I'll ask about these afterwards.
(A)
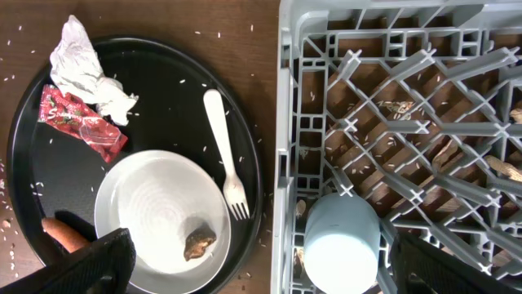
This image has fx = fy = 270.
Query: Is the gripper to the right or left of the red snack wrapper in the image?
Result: right
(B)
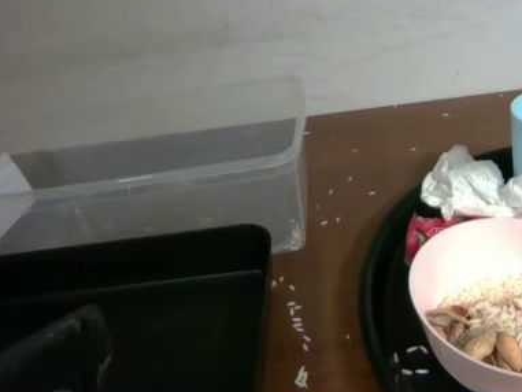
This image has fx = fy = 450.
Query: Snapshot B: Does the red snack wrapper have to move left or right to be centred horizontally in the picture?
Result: left
